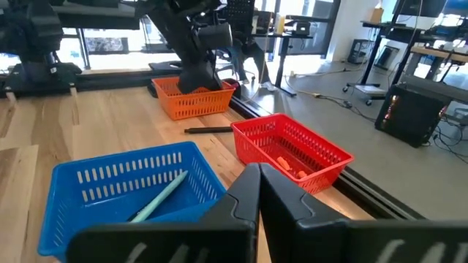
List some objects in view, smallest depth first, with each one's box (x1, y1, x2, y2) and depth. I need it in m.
1. light green marker: [130, 171, 188, 223]; 0.256 m
2. blue plastic basket: [38, 142, 225, 262]; 0.266 m
3. red plastic basket: [231, 114, 354, 194]; 0.374 m
4. small orange object: [277, 156, 291, 171]; 0.377 m
5. orange plastic basket: [152, 77, 235, 120]; 0.464 m
6. black computer case: [375, 83, 450, 148]; 2.359 m
7. black standing desk: [343, 21, 433, 106]; 2.769 m
8. black standing desk: [252, 33, 313, 96]; 3.252 m
9. black computer case: [347, 39, 372, 64]; 5.199 m

